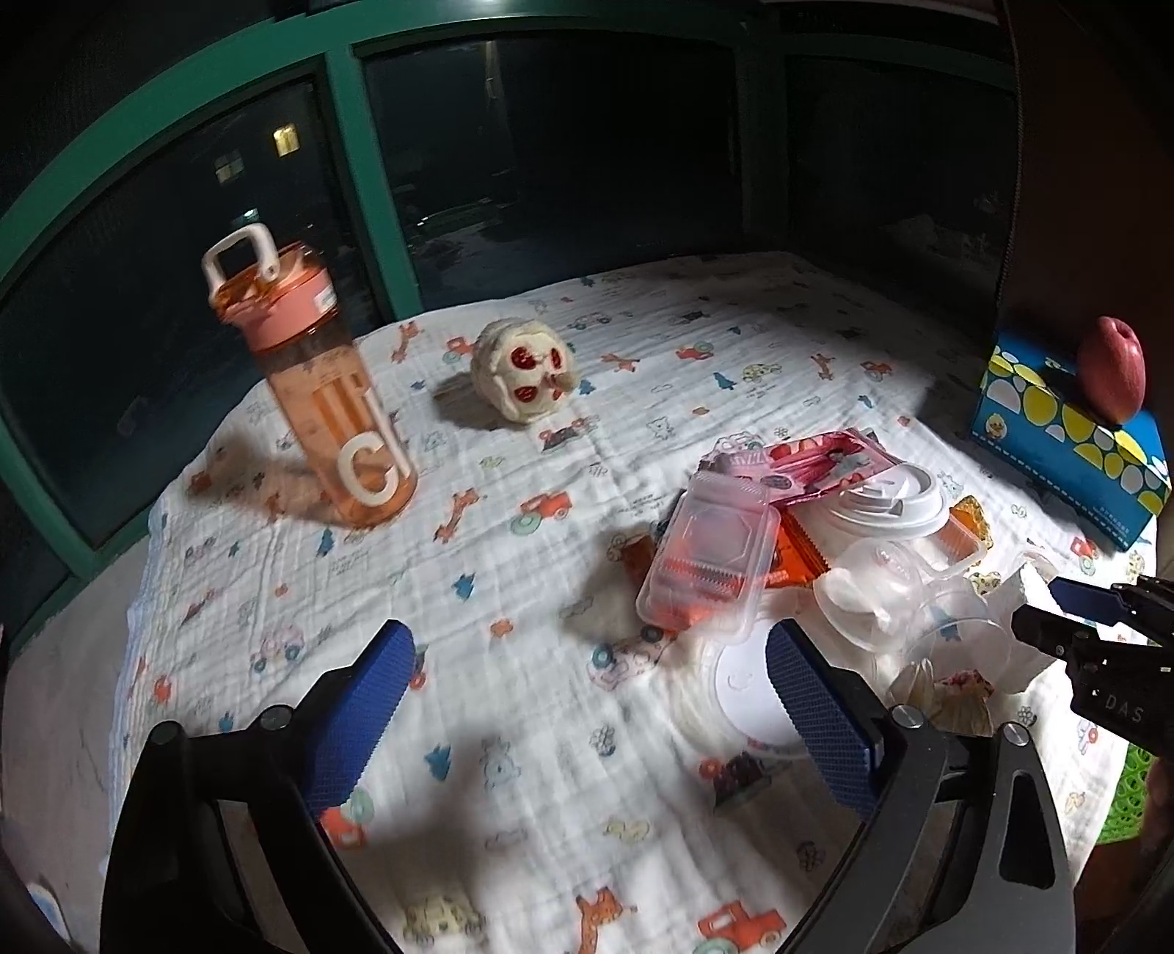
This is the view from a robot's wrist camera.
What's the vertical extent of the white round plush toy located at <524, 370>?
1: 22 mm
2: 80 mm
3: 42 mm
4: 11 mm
2
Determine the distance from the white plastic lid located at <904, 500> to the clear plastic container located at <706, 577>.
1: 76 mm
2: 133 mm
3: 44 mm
2
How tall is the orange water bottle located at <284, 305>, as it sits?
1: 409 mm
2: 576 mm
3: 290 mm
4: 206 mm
4
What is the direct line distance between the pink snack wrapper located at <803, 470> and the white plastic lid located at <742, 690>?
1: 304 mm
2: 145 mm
2
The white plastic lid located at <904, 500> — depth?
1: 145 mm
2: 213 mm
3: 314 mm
2
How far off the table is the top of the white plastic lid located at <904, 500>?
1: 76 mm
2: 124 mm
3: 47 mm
3
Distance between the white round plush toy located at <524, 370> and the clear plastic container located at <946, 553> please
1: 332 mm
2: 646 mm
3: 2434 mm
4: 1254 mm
1
